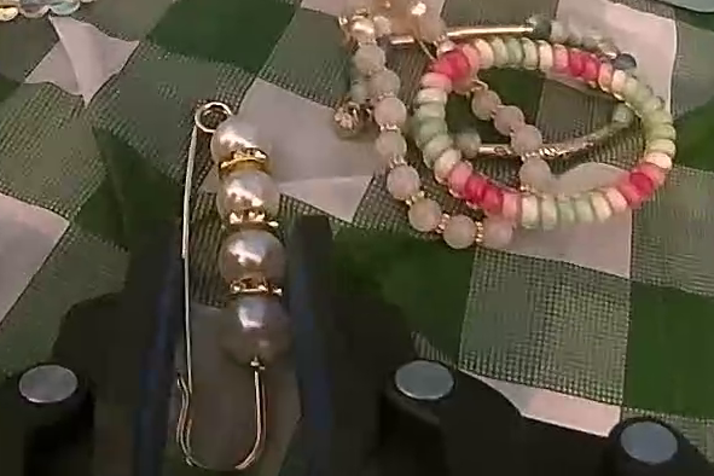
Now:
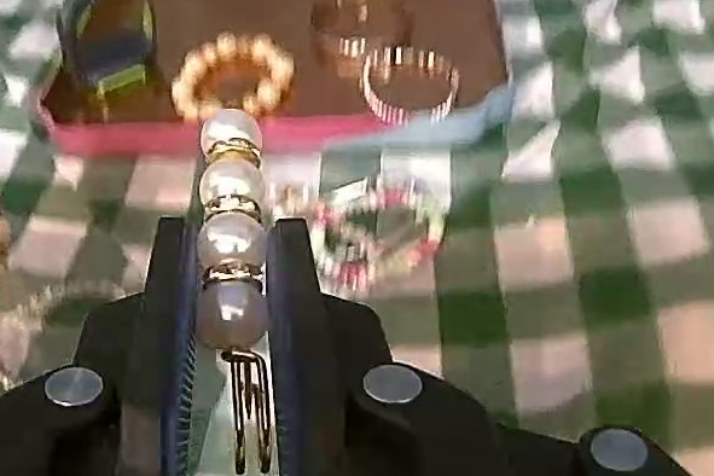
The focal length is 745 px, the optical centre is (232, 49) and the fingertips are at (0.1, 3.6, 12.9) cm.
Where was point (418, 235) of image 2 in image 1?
[617, 153]
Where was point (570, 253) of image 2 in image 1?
out of view
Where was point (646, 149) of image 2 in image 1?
out of view
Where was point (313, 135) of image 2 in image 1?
out of view
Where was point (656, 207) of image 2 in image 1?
out of view
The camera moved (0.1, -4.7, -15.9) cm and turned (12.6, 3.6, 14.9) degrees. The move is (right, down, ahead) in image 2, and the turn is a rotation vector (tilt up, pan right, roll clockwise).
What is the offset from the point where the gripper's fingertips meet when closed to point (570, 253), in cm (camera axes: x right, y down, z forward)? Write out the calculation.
In image 1: out of view, so can't triangulate
Depth by eye: about 27.3 cm
Right of the camera: about 13.8 cm
Down from the camera: about 8.3 cm
From the fingertips = (right, down, depth) - fingertips = (13.8, 8.3, 27.3) - (0.1, 3.6, 12.9) = (13.7, 4.7, 14.4) cm
Would the fingertips close on that exact spot? no
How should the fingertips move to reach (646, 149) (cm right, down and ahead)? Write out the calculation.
In image 1: out of view, so can't triangulate
Depth by eye: about 30.6 cm
Right of the camera: about 19.3 cm
Down from the camera: about 4.6 cm
From the fingertips = (right, down, depth) - fingertips = (19.3, 4.6, 30.6) - (0.1, 3.6, 12.9) = (19.2, 1.0, 17.7) cm
Would the fingertips close on that exact spot? no
